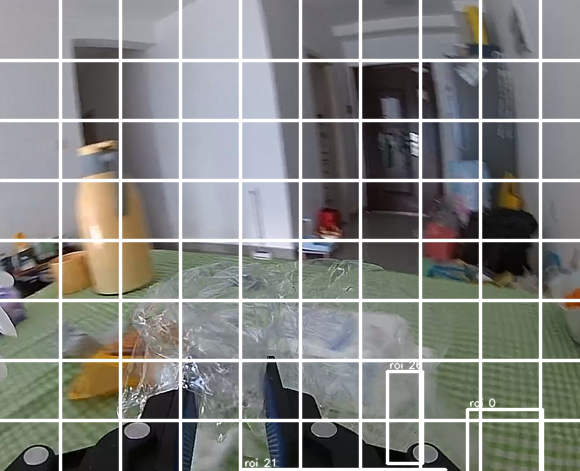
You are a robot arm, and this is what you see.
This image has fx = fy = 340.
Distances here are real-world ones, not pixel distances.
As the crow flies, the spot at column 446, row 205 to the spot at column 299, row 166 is 7 ft.
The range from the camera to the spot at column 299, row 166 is 10 ft.
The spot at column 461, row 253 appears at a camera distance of 6 ft.
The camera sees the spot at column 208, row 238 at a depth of 12 ft.
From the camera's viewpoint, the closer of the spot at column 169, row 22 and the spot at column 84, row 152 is the spot at column 84, row 152.
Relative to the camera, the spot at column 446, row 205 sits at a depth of 13 ft.
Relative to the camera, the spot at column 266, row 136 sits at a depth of 9 ft.
